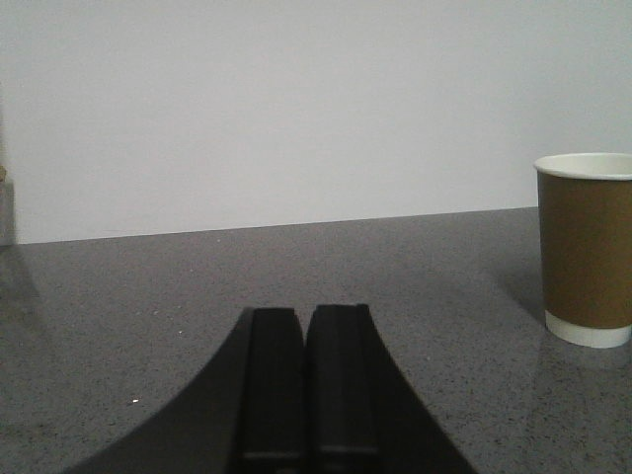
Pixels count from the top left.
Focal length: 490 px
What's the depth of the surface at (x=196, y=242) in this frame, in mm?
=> Approximately 669 mm.
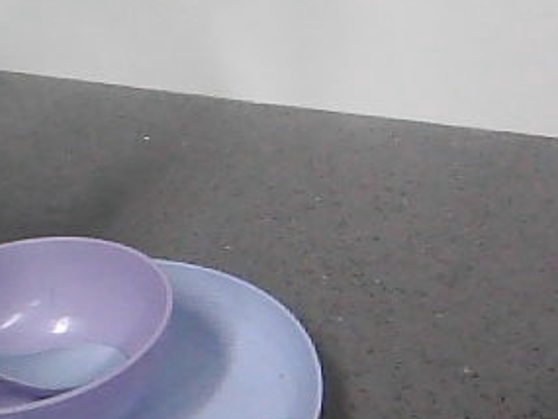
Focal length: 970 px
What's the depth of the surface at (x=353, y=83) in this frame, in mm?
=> Approximately 773 mm.
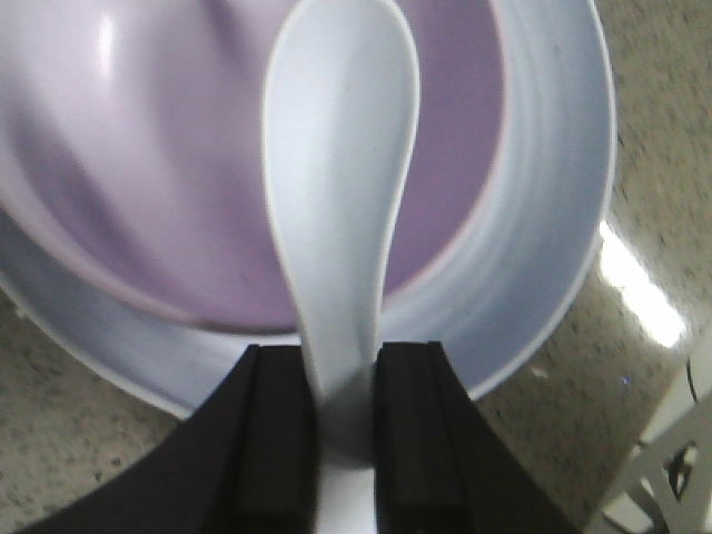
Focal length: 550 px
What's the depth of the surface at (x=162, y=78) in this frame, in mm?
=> Approximately 176 mm.
